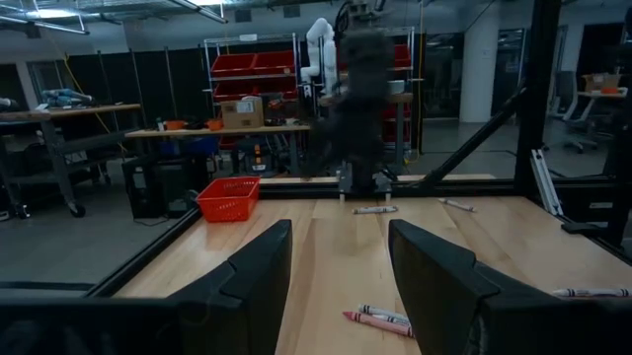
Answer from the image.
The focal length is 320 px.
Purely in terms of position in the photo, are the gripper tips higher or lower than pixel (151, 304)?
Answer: In the photo, the gripper tips appear higher than pixel (151, 304).
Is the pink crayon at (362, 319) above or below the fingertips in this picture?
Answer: The pink crayon at (362, 319) appears below the fingertips in the picture.
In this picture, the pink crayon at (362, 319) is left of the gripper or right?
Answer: The pink crayon at (362, 319)? right.
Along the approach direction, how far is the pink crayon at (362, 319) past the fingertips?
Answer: Roughly 19.6 centimetres.
